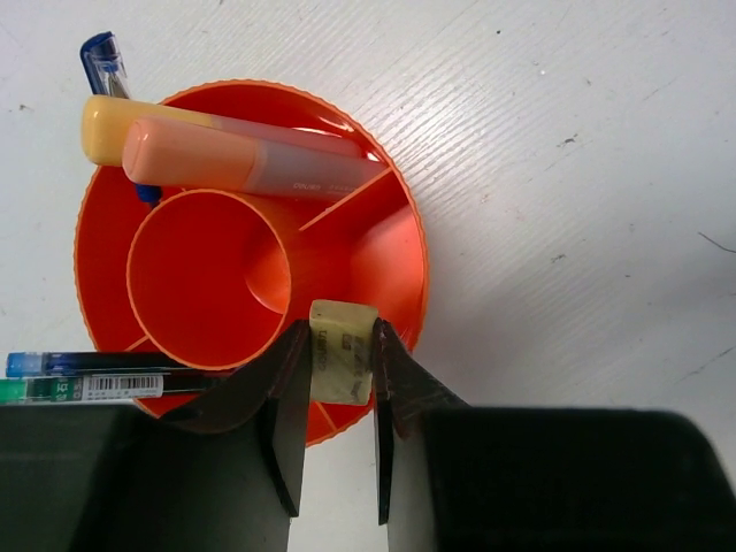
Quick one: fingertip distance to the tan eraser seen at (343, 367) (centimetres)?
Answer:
approximately 1.4 centimetres
